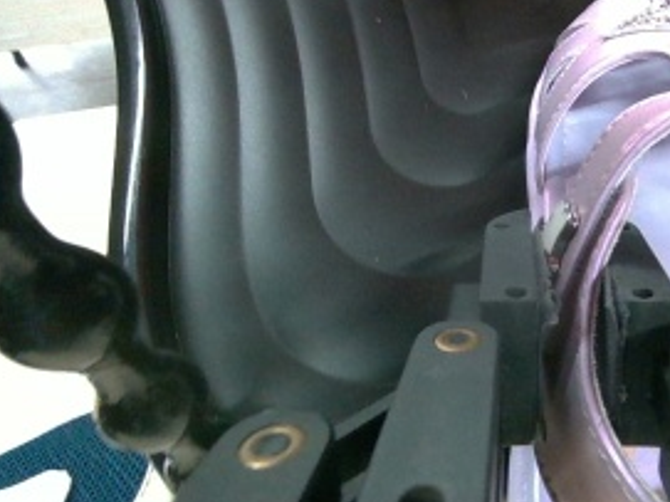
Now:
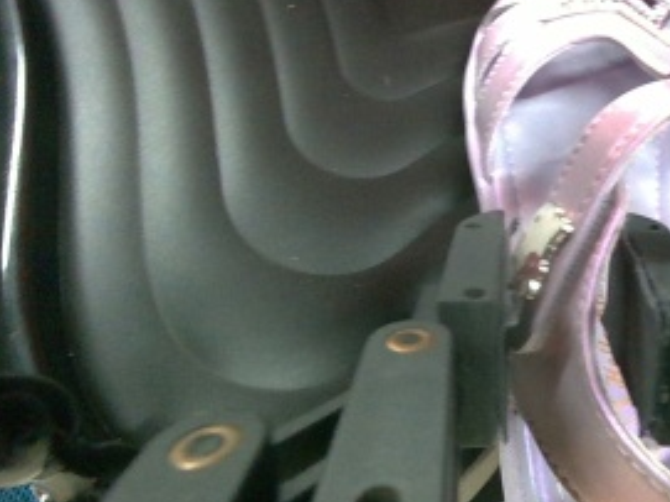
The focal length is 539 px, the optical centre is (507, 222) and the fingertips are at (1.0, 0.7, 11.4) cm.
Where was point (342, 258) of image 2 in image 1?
[417, 260]
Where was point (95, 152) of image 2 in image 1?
[200, 150]
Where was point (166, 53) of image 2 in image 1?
[265, 60]
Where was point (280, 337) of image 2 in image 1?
[361, 332]
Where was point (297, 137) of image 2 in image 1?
[381, 144]
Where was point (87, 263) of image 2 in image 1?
[191, 254]
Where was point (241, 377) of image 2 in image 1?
[325, 367]
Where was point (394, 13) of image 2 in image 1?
[473, 30]
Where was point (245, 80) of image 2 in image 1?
[335, 88]
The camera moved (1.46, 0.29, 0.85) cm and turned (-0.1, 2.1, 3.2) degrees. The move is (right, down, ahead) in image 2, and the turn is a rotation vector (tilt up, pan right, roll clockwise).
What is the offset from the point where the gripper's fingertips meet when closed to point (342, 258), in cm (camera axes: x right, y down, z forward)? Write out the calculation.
In image 1: (417, 260)
Lens distortion: small
Without the rotation = (417, 260) rotated by (0.1, -2.1, -3.2) degrees = (399, 265)
Shift in x = 399 - 342 = 57 px
Pixels from centre = 399 - 507 = -108 px
Depth = (focal length * move right - pixels from centre * move ahead) / shift = (539 * 1.46 - (-108) * 0.85) / 57 = (786.94 - (-91.8)) / 57 = 878.74 / 57 = 15.4 cm
Right of the camera = (x - centre x) * depth / focal length = (342 - 507) * 15.4 / 539 = -4.7 cm
Down from the camera = (y - centre y) * depth / focal length = (258 - 222) * 15.4 / 539 = 1.0 cm
Offset = (right, down, depth) - fingertips = (-4.7, 1.0, 15.4) - (1.0, 0.7, 11.4) = (-5.7, 0.3, 4.0) cm
If I closed now, would that point be between the fingertips? no
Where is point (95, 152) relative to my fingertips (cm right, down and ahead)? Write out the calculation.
In image 1: (200, 150)
Lens distortion: small
Without the rotation = (200, 150) rotated by (0.1, -2.1, -3.2) degrees = (170, 166)
Shift in x = 170 - 95 = 75 px
Pixels from centre = 170 - 507 = -337 px
Depth = (focal length * move right - pixels from centre * move ahead) / shift = (539 * 1.46 - (-337) * 0.85) / 75 = (786.94 - (-286.45)) / 75 = 1073.39 / 75 = 14.3 cm
Right of the camera ≈ -11.1 cm
Down from the camera ≈ -1.9 cm
Offset = (right, down, depth) - fingertips = (-11.1, -1.9, 14.3) - (1.0, 0.7, 11.4) = (-12.1, -2.6, 2.9) cm
If I closed now, would that point be between the fingertips? no
